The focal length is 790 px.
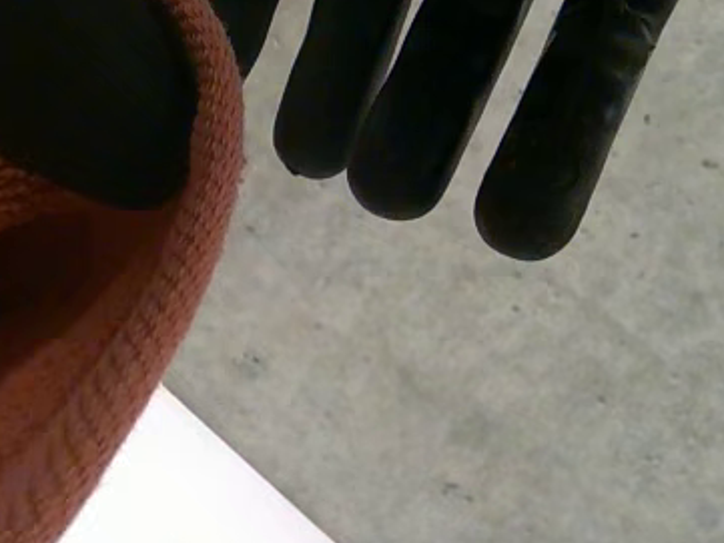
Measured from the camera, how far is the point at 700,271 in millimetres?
651

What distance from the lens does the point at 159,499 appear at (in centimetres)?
58.6

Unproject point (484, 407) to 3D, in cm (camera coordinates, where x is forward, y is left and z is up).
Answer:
(68.8, -10.2, -11.5)

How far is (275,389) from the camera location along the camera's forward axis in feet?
2.365

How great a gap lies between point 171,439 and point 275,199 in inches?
9.03

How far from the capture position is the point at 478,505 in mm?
694

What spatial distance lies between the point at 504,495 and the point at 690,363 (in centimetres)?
18.5

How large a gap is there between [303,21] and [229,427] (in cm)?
37.7

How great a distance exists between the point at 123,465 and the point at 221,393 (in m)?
0.153

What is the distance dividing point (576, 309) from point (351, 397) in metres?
0.205

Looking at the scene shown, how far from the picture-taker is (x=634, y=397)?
66.5cm

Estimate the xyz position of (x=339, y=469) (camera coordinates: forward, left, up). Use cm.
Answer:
(71.4, 2.1, -17.6)

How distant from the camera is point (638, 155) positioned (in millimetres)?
654

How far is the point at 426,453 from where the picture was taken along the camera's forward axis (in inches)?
27.53

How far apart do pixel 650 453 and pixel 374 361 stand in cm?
23.4

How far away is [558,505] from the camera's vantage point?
0.681 meters

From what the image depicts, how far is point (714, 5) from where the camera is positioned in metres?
0.637

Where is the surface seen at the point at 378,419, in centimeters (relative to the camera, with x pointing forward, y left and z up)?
(70.5, -1.3, -13.0)
